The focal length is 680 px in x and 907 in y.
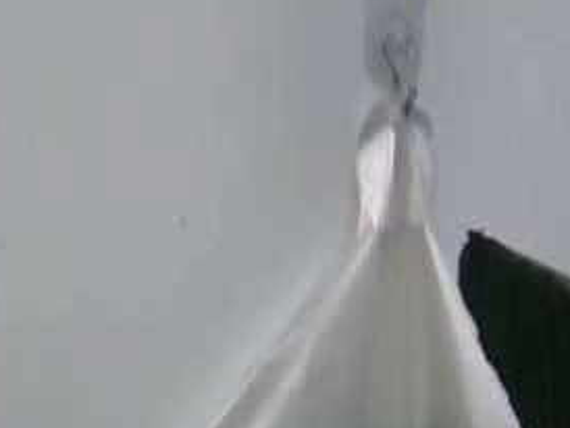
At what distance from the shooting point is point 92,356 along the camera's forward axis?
1.144ft

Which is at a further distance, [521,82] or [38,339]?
[521,82]

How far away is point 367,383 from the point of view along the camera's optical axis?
1.349 feet

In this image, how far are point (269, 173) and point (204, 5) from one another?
0.080 m

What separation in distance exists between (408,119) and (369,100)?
2.5 centimetres

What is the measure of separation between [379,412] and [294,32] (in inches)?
6.89

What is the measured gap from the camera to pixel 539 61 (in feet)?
1.622

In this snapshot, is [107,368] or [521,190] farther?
[521,190]

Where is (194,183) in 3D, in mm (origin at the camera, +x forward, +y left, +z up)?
(377, 51, 12)

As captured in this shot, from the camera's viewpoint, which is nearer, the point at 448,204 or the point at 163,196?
the point at 163,196

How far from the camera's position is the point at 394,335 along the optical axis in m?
0.423

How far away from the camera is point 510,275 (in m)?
0.119

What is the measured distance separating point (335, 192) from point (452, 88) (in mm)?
97

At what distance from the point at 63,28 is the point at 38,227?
3.14 inches

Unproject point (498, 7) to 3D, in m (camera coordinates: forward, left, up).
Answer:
(0.478, -0.132, 0.099)

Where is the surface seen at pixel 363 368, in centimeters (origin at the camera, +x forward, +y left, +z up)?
(40.9, -4.3, -6.8)

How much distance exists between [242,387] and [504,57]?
0.785 feet

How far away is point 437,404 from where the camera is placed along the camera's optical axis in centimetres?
42.7

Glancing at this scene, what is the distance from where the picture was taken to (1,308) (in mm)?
326

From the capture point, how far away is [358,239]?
0.421 meters

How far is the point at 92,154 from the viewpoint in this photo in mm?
349
